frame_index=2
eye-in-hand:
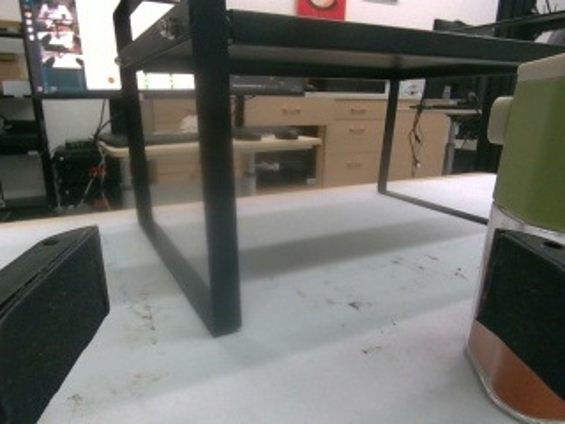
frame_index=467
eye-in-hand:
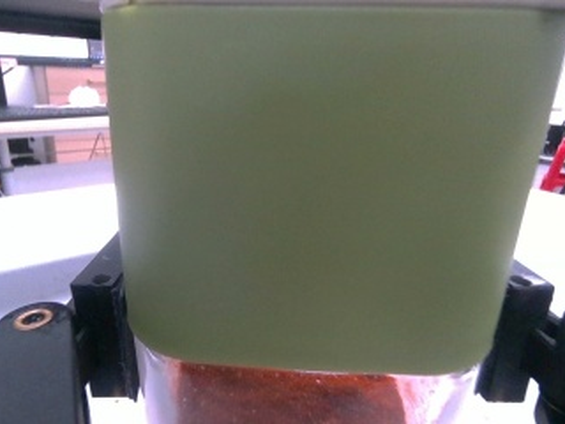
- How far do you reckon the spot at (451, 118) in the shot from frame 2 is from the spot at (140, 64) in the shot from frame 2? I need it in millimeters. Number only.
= 2240
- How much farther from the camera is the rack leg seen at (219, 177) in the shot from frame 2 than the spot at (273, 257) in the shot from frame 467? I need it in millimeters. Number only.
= 114
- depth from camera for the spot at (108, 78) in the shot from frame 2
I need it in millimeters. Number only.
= 1345
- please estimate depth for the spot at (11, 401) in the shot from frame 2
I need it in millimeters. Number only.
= 55
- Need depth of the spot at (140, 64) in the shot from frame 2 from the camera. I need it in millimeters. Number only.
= 269
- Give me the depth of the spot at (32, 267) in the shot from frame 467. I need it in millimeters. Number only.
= 215
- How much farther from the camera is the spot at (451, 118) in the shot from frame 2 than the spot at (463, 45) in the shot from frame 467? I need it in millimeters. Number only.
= 2169
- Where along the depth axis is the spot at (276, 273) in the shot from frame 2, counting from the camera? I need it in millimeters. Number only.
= 259
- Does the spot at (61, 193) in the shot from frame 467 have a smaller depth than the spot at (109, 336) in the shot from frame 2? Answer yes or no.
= no
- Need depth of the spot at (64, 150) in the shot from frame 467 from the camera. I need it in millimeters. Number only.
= 2294
